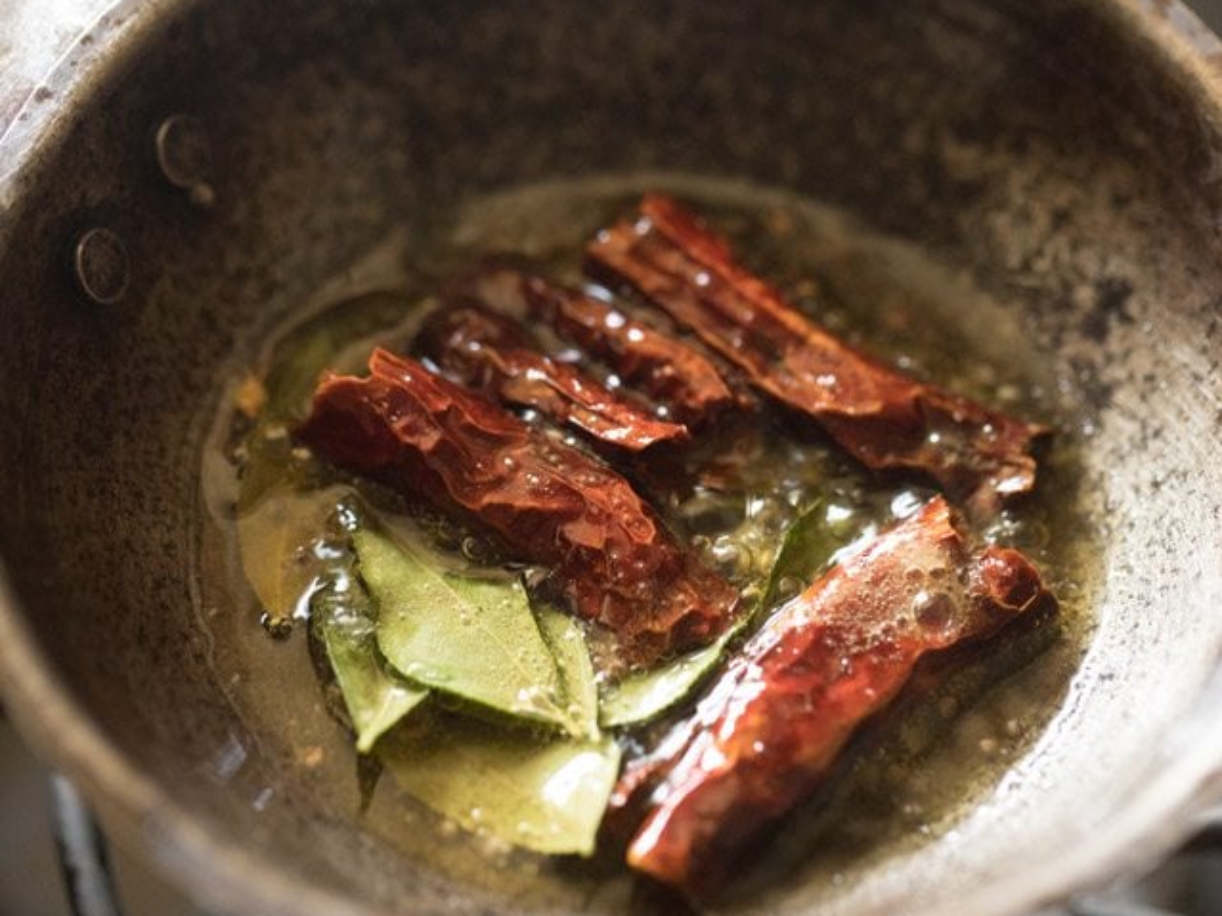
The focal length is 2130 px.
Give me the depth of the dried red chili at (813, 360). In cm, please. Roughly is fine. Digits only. 22
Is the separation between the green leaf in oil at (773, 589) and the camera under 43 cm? Yes
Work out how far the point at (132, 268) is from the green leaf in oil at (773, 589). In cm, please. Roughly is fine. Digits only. 7
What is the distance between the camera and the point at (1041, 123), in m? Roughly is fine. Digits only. 0.23
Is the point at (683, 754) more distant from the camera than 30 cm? No
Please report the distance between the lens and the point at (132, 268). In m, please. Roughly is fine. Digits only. 0.21
